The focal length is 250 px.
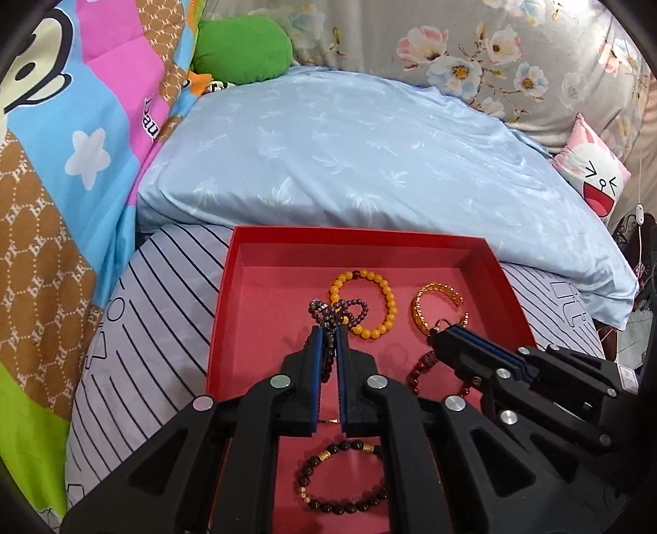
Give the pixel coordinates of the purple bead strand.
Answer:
(334,314)

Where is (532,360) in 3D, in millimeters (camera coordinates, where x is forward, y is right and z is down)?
(100, 115, 53)

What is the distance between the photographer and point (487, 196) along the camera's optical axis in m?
0.32

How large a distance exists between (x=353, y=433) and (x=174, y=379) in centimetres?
15.2

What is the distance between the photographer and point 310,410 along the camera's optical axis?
7.0cm

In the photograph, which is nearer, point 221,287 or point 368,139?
point 221,287

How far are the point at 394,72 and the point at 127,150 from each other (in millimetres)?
903

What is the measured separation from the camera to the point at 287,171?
0.26 metres

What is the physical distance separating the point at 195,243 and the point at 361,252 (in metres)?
0.17

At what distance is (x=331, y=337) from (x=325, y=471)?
0.325ft

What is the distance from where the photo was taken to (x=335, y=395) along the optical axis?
0.536ft

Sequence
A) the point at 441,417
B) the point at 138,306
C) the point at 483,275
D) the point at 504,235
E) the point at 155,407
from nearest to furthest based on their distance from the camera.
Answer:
the point at 441,417 < the point at 155,407 < the point at 138,306 < the point at 483,275 < the point at 504,235

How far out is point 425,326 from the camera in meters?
0.20

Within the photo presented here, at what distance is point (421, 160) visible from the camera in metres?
0.34

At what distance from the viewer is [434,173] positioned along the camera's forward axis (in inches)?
12.66

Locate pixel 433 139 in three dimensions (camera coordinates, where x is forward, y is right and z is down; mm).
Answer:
(418, 206, -250)

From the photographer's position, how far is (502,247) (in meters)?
0.26

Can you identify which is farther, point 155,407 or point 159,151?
point 159,151
